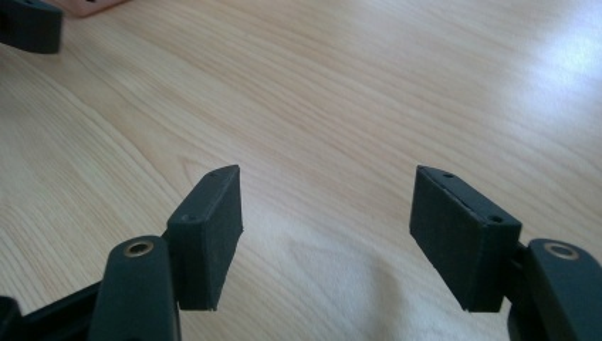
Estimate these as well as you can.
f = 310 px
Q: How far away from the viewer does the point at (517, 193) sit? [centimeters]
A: 14.5 centimeters
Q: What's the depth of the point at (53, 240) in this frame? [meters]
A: 0.132 meters
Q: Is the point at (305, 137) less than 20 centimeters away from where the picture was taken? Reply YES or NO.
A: YES
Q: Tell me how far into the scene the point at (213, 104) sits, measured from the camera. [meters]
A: 0.184 meters
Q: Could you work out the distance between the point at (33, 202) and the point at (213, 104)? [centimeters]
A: 10.0 centimeters
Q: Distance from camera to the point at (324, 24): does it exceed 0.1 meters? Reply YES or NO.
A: YES
